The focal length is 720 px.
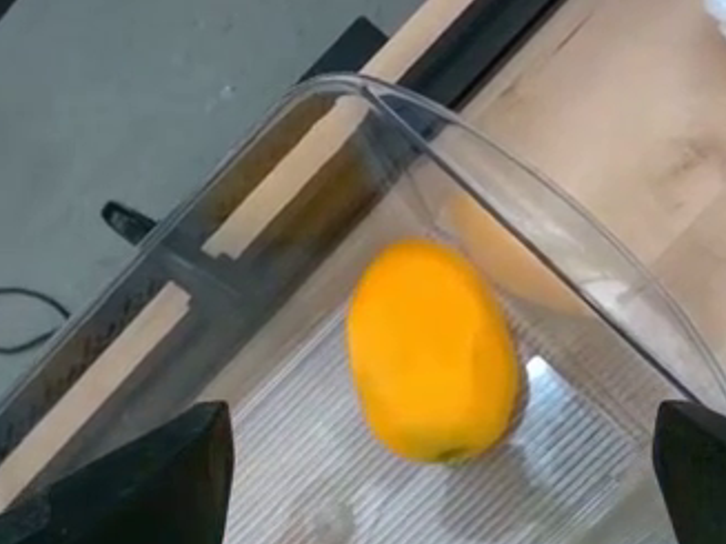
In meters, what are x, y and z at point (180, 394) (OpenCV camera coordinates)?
(-0.075, 0.051, 0.297)

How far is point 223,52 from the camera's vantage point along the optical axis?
137.6 centimetres

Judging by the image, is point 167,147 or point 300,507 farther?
point 167,147

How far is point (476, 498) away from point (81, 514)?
0.21m

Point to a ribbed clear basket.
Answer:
(549,274)

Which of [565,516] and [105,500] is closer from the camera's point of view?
[105,500]

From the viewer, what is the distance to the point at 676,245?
0.841 feet

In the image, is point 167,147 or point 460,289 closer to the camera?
point 460,289

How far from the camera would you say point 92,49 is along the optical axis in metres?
1.48

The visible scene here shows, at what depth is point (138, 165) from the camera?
138.0 centimetres

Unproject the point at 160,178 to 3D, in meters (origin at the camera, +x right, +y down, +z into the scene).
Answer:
(-0.375, -0.172, 1.359)

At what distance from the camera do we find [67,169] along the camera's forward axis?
4.701 feet

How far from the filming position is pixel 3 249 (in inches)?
56.82

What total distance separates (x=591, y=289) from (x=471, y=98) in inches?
5.76

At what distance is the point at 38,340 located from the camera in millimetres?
1368

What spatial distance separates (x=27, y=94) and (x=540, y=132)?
1475 mm

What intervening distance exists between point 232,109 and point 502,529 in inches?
46.94

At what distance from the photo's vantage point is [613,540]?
0.24 meters
